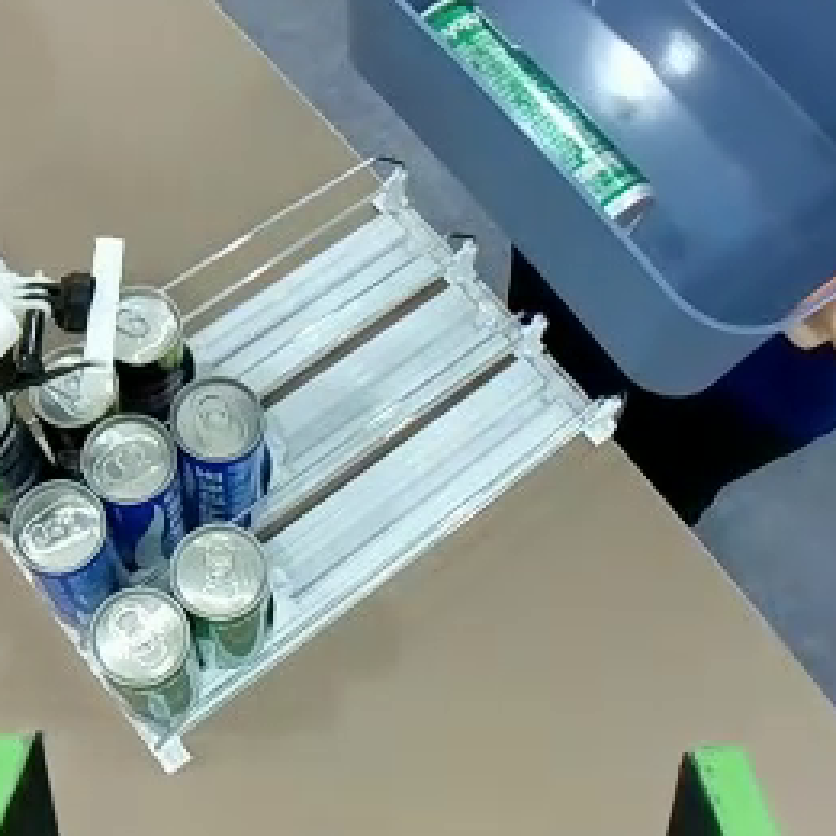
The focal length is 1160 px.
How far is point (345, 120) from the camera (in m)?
1.956
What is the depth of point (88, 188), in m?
0.841
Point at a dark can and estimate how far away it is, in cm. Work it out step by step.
Position in the image: (62, 528)
Edges: (34, 572), (108, 526)
Apparent size = √((108 − 34)² + (572 − 526)²) = 87 px
True size ≈ 4.6 cm
Depth = focal length × true size ÷ apparent size = 1160 × 4.6 ÷ 87 = 61.3 cm
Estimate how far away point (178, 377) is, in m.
0.687
